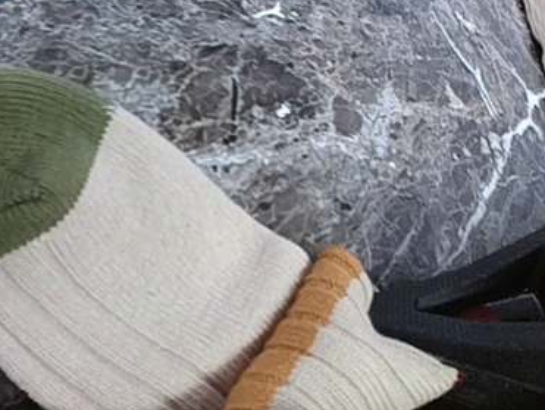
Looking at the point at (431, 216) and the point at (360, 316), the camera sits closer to the point at (360, 316).
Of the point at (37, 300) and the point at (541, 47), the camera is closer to the point at (37, 300).
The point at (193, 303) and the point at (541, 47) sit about 35.6 cm from each other.
